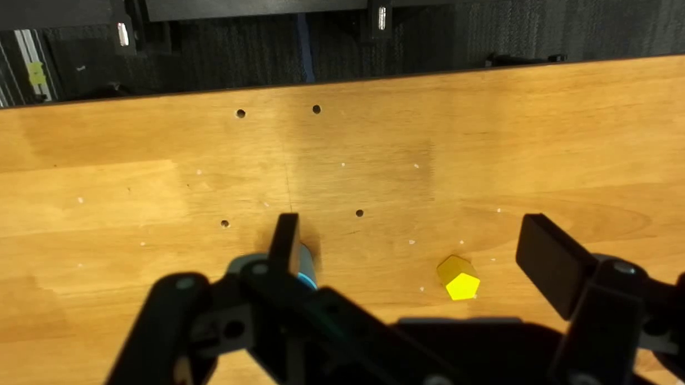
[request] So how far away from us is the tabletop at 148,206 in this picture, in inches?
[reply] I'd say 18.8 in.
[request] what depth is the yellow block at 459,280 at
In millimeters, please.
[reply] Roughly 502 mm from the viewpoint.
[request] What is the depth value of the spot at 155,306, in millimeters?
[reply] It's roughly 96 mm from the lens.
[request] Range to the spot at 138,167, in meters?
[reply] Roughly 0.462 m from the viewpoint.
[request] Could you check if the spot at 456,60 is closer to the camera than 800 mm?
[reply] no
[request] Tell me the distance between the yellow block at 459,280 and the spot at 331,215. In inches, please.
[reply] Approximately 6.9 in.
